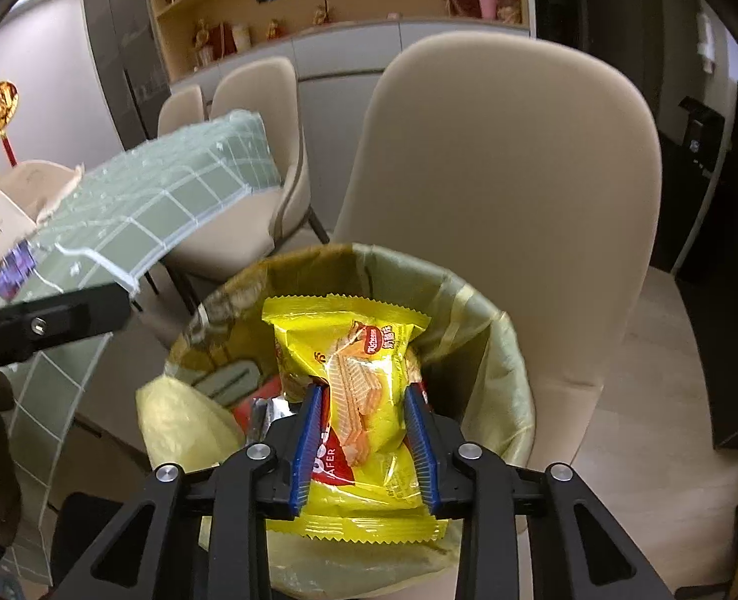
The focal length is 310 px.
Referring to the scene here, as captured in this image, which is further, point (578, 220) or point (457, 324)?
point (578, 220)

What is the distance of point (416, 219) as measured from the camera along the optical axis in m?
0.403

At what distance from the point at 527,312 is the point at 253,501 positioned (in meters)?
0.374

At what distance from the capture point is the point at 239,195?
331 millimetres

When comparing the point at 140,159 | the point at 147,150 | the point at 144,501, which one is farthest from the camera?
the point at 147,150

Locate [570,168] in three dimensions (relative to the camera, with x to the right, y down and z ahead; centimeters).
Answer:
(21.1, -14.1, 25.4)

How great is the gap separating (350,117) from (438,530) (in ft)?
3.993

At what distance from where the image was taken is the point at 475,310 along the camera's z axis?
176 mm

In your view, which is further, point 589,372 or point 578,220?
point 589,372

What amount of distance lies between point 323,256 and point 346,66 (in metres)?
1.046

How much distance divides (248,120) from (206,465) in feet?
1.720

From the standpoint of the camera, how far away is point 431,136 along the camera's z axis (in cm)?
33.9

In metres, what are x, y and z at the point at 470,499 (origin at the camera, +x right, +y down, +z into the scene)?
(0.025, 0.048, 0.062)

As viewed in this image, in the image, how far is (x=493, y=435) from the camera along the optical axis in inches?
5.62

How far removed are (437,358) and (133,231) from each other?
0.906ft

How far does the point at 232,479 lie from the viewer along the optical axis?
0.062 m

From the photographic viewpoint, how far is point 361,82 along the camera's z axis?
2.973 feet

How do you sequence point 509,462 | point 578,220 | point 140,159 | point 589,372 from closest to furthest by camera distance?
point 509,462
point 578,220
point 589,372
point 140,159

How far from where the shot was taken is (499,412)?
144 mm

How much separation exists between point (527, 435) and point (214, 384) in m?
0.189

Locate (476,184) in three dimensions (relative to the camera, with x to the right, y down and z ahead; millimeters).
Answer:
(127, -137, 333)

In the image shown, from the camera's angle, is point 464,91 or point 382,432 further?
point 464,91

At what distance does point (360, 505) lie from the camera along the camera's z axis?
8.9cm
